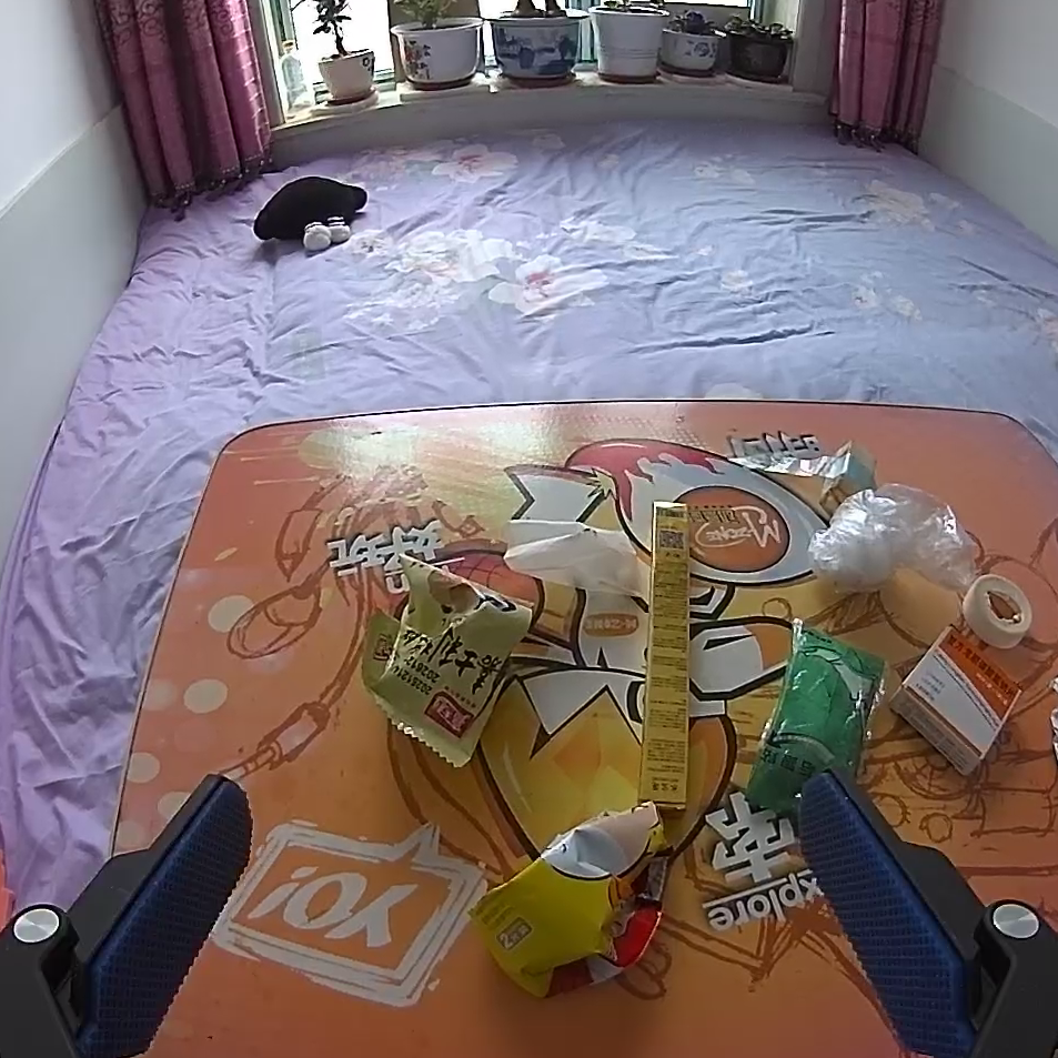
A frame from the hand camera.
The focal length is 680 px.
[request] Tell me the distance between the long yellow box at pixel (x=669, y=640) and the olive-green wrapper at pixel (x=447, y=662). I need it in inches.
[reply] Roughly 3.7 inches in a straight line.
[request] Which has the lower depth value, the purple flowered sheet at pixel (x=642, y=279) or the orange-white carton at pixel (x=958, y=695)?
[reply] The orange-white carton, by the look of it.
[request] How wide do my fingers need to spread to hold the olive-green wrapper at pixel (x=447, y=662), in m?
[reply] I'd estimate 0.053 meters.
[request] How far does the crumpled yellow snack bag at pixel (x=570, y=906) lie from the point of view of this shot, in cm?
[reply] The crumpled yellow snack bag at pixel (x=570, y=906) sits about 18.7 centimeters away.
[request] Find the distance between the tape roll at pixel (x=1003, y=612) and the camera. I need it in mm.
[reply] It's roughly 284 millimeters from the lens.
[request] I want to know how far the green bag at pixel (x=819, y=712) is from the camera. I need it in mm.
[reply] It's 252 millimeters away.
